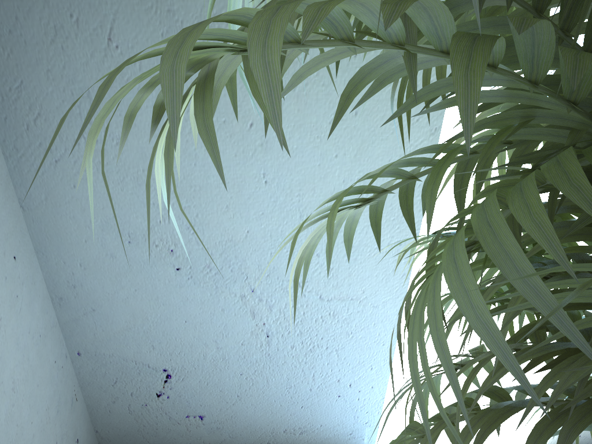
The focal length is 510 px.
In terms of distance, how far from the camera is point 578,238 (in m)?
0.36

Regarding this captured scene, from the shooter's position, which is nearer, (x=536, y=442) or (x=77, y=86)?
(x=536, y=442)

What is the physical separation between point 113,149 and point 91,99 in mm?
136

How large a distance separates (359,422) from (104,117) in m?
2.01

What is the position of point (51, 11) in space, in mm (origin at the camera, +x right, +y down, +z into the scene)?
(-533, -460, 1119)

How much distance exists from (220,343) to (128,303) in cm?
33

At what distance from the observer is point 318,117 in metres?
1.28

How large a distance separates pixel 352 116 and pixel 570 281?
43.9 inches

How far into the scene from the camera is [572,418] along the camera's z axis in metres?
0.34

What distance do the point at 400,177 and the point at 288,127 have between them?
91 cm

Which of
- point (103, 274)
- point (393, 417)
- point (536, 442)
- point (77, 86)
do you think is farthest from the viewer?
point (393, 417)

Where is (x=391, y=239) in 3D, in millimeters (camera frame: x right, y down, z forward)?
(278, 50, 1501)

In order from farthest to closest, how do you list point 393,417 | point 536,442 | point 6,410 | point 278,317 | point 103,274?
point 393,417, point 278,317, point 103,274, point 6,410, point 536,442

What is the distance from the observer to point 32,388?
1490mm

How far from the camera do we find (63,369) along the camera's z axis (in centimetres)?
171

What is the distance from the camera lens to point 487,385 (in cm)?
33

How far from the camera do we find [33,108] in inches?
49.1

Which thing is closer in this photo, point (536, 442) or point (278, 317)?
point (536, 442)

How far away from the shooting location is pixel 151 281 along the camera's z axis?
1573 millimetres

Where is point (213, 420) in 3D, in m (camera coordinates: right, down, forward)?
(-0.32, 0.77, 1.98)

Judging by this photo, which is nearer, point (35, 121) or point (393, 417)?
point (35, 121)

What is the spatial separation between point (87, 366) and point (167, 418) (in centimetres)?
39

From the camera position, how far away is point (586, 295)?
21 cm
